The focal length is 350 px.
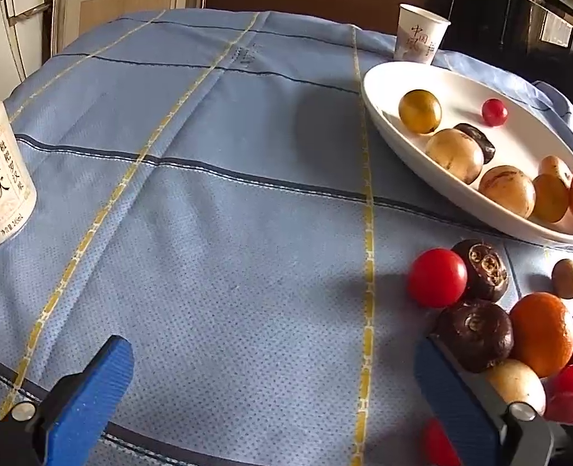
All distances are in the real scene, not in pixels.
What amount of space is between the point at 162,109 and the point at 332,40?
0.305 metres

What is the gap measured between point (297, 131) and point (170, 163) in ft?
0.336

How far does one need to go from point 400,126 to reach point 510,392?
0.734 ft

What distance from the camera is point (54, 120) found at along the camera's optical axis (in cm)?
24.1

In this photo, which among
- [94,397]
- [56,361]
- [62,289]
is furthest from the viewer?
[62,289]

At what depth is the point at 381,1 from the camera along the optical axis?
99.4cm

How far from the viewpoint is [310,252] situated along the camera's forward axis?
18.8 cm

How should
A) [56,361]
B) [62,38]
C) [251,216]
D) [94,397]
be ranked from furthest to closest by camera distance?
[62,38], [251,216], [56,361], [94,397]

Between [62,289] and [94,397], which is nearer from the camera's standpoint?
[94,397]

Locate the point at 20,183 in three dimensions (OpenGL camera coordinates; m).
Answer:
(-0.157, 0.031, -0.159)

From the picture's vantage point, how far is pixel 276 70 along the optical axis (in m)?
0.340

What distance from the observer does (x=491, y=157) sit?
24.7 cm

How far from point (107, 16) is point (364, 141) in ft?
4.136

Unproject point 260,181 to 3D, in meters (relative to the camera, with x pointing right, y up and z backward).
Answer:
(-0.017, 0.033, -0.219)

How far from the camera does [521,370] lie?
0.123 metres

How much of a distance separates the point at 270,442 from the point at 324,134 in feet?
0.721

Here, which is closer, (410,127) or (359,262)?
(359,262)

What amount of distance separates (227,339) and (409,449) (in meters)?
0.098

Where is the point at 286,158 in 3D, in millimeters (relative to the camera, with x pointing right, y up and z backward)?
(0, 52, -237)

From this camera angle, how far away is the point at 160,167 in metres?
0.218

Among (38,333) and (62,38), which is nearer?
(38,333)

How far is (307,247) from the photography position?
0.189 metres

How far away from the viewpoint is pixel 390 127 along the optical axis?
219mm
